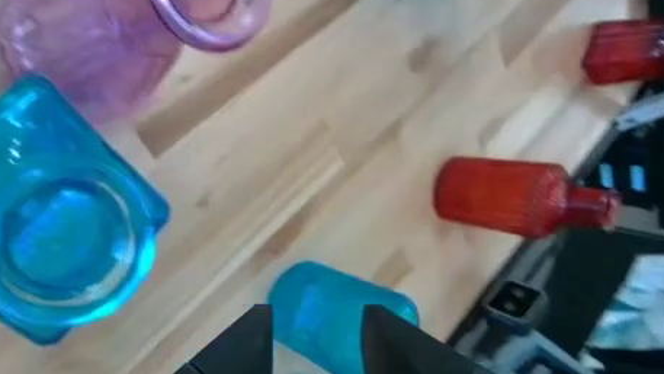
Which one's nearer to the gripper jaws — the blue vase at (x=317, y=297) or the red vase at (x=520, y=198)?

The answer is the blue vase.

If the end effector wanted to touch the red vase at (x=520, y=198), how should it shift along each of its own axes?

You'd move 0.169 m right, 0.032 m down and 0.245 m forward.

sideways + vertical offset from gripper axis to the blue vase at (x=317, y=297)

You'd move 0.013 m right and 0.079 m down.

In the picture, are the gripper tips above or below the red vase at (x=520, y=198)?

The gripper tips appear below the red vase at (x=520, y=198) in the picture.

